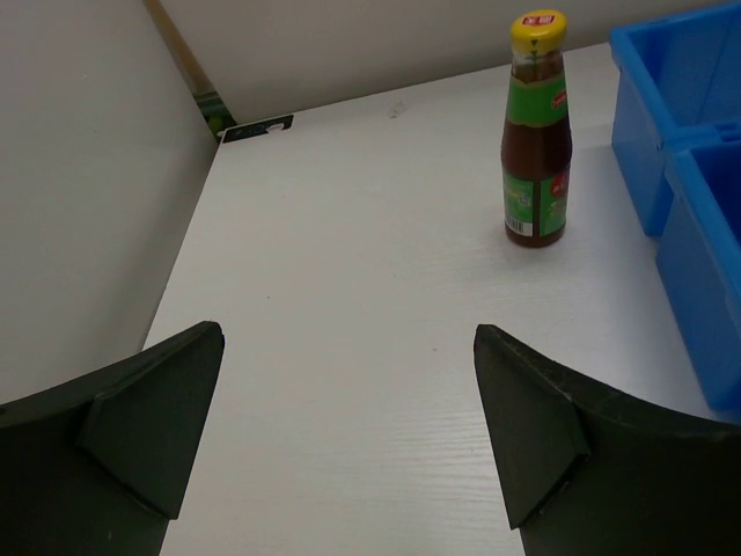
Prompt: Looking at the image, is the blue bin seen at x=698, y=260 situated on the gripper's left or right?
Response: From what I can see, right.

Prompt: How far in front of the tool tip does the blue bin seen at x=698, y=260 sit along the gripper's pointing direction, ignoring sideways offset? Answer in centimetres.
Response: 11.0 cm forward.

Prompt: Give me the side offset to the slim dark bottle, measured from the fingertips. Answer in centimetres.
Response: About 12.9 cm right.

